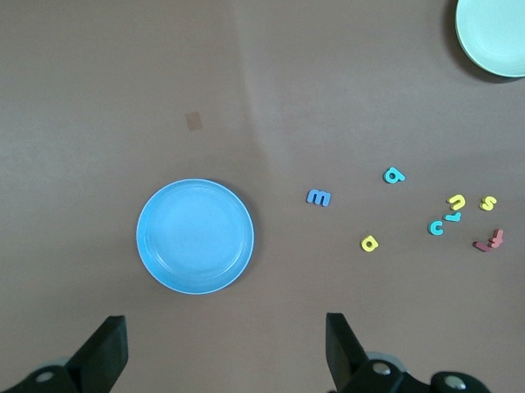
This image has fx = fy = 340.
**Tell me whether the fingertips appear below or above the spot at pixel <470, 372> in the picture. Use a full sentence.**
In the picture, the fingertips are above the spot at pixel <470, 372>.

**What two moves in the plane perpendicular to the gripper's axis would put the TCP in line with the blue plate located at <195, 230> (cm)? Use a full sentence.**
It's 8.3 cm to the left and 4.0 cm down in the gripper's frame.

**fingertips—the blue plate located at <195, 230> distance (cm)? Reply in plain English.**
Distance from the fingertips to the blue plate located at <195, 230>: 42.9 cm.

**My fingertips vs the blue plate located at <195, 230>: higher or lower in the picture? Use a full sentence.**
In the picture, the fingertips appear lower than the blue plate located at <195, 230>.

